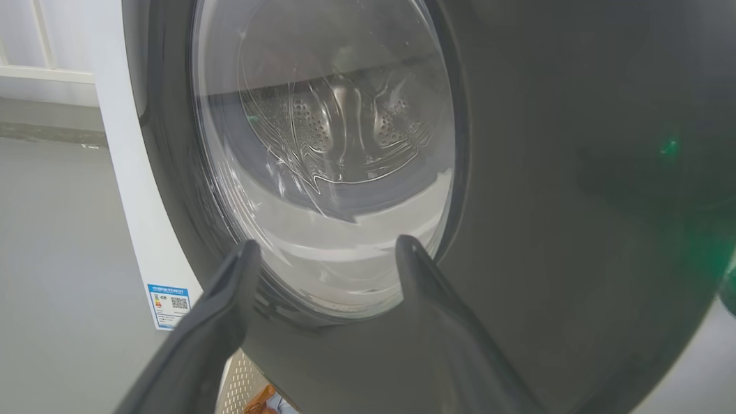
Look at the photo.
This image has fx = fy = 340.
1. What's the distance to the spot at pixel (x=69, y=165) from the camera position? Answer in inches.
It's about 39.5 inches away.
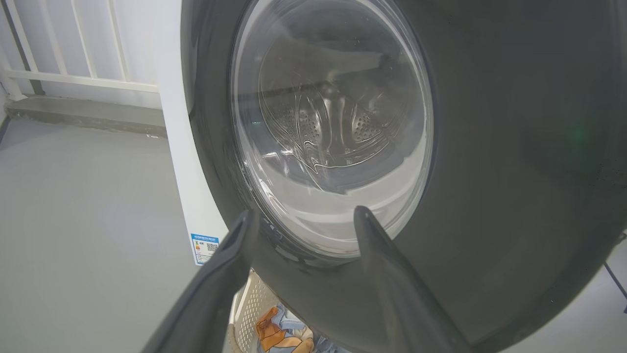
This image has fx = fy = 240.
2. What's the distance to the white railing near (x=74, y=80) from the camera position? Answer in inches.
It's about 46.3 inches away.
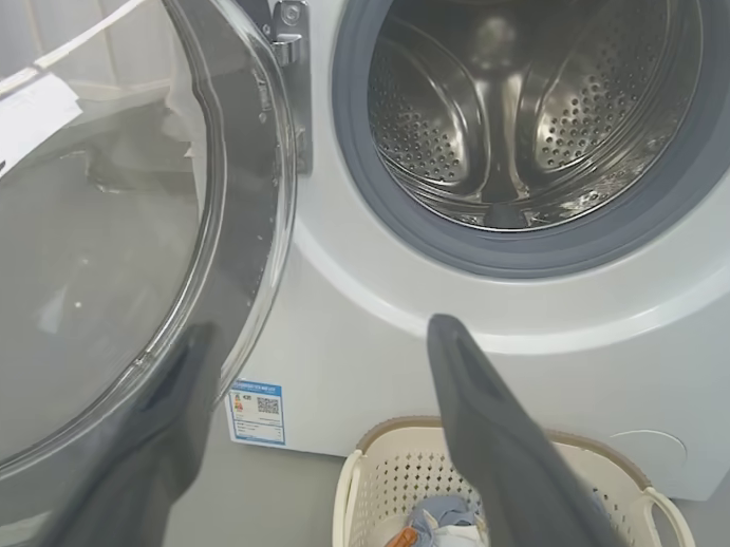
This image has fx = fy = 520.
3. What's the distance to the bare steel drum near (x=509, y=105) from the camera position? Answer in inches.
It's about 17.5 inches away.
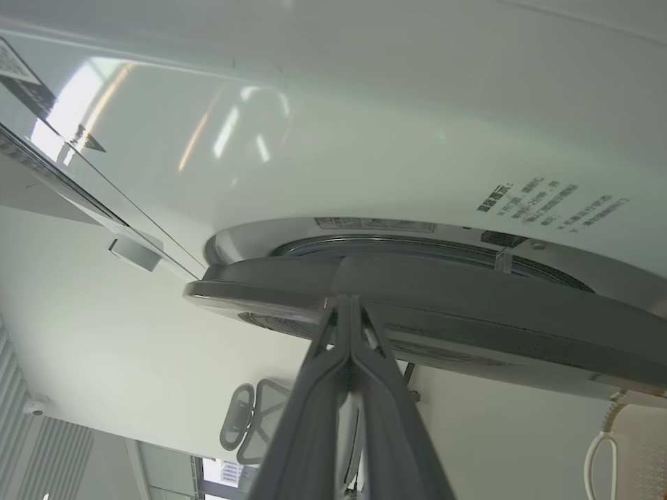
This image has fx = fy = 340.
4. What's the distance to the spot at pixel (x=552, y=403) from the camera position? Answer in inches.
It's about 30.3 inches away.
